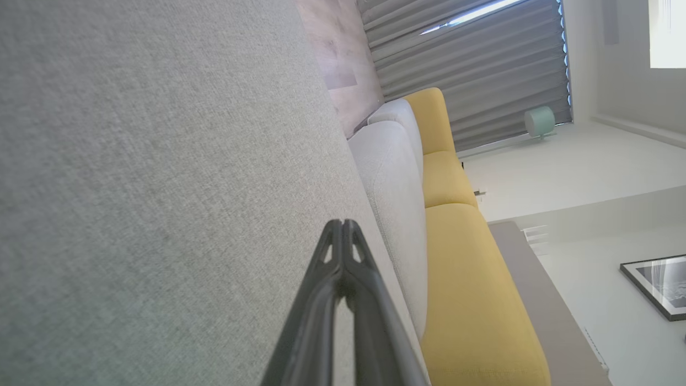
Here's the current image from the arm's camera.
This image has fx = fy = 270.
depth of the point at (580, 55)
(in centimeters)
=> 287.5 centimeters.
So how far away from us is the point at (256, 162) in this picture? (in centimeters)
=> 18.5 centimeters.
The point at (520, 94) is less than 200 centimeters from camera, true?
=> Nope.
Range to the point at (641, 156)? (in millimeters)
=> 1959 millimeters.
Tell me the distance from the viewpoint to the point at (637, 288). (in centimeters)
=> 131.0 centimeters.
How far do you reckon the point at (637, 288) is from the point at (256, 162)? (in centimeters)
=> 202.3 centimeters.
